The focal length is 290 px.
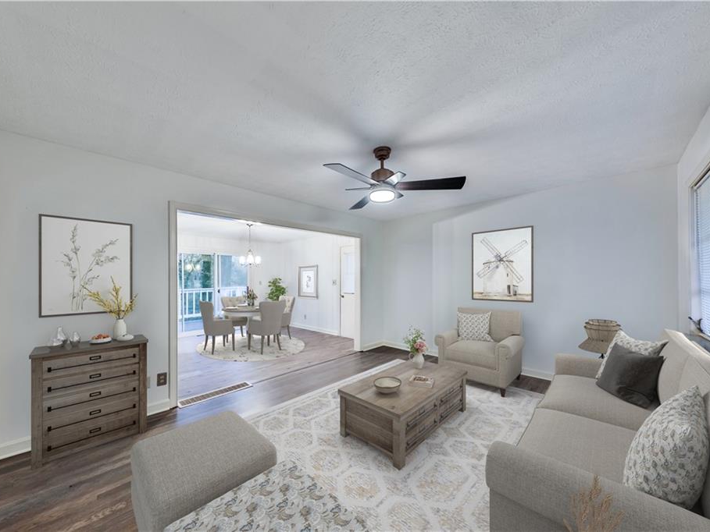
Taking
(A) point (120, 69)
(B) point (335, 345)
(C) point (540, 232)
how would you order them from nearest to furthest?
(A) point (120, 69) → (C) point (540, 232) → (B) point (335, 345)

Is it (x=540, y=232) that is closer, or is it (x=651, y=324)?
(x=651, y=324)

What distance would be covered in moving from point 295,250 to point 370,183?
5.78m

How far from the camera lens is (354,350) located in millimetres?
5472

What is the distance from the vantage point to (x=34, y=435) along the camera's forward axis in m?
2.01

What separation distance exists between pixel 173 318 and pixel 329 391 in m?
1.94

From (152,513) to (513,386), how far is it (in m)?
3.82

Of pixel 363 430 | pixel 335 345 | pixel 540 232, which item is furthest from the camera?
pixel 335 345

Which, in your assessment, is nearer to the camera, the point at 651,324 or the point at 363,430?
the point at 363,430

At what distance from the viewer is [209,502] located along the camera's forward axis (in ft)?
4.15

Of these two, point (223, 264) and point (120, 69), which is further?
point (223, 264)

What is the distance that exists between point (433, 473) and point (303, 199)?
3476 mm

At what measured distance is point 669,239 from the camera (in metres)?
3.34

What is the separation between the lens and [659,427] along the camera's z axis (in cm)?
125

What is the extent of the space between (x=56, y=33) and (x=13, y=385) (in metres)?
2.59

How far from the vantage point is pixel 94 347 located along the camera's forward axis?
2316 millimetres

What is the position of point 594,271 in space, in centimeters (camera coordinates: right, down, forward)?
(290, 6, 378)

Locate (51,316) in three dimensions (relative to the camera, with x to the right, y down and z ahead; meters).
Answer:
(-2.60, 0.43, 2.35)

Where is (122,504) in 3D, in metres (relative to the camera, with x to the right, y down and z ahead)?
(-1.46, 1.48, 1.74)

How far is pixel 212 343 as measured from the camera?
17.3ft

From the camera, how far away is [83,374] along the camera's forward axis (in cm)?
224

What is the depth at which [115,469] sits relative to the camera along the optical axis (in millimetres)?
2031

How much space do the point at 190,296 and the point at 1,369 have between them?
5.20m
